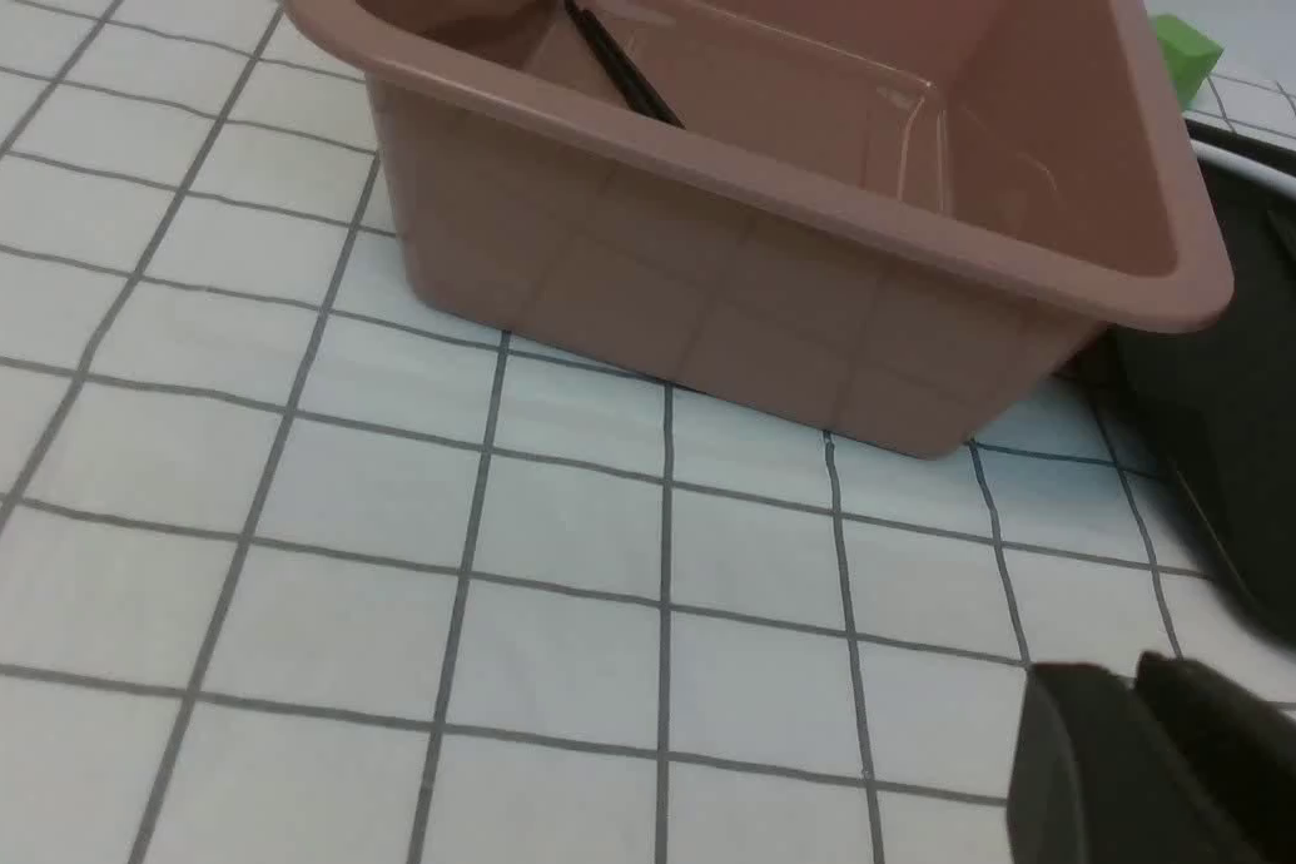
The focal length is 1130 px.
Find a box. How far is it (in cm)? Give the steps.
Pixel: (753, 288)
Endpoints: (396, 229), (1218, 229)
Size in pixels = 1218 - 396 = 822 px
Actual size: about 20.4 cm
Distance = focal length * actual size / size in pixels = 1130 * 20.4 / 822 = 28.0 cm
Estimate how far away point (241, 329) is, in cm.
29.0
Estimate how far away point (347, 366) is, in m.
0.291
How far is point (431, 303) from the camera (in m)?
0.311
